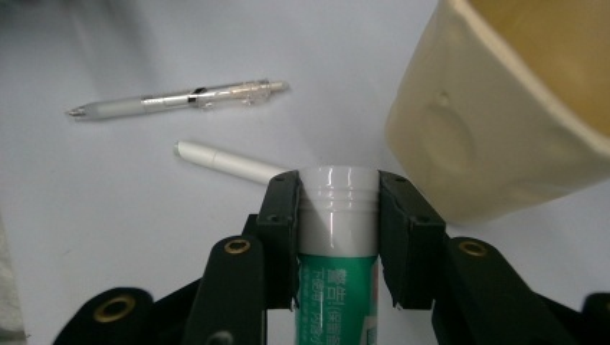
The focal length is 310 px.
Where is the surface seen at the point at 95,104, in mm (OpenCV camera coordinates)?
(-142, -47, 211)

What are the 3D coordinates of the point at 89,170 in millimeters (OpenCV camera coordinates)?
(-141, -1, 203)

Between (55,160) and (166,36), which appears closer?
(55,160)

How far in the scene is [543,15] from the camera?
0.145m

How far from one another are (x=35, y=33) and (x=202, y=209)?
0.208m

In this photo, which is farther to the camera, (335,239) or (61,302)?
(61,302)

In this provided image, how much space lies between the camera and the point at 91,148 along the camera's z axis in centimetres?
20.9

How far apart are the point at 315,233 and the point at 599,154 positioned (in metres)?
0.075

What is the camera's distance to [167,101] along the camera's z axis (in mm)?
213

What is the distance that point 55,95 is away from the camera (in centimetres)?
22.5

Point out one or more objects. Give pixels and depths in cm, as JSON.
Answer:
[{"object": "cream cup", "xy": [502, 122], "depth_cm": 9.9}, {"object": "green-labelled tube", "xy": [338, 281], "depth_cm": 7.0}]

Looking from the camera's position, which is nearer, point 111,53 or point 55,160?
point 55,160

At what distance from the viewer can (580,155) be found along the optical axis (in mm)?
83

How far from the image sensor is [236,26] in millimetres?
238

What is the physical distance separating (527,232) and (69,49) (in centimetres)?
34.0

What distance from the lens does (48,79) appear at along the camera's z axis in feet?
0.755

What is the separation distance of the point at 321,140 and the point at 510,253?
127 mm

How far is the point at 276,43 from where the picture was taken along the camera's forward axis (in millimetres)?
231
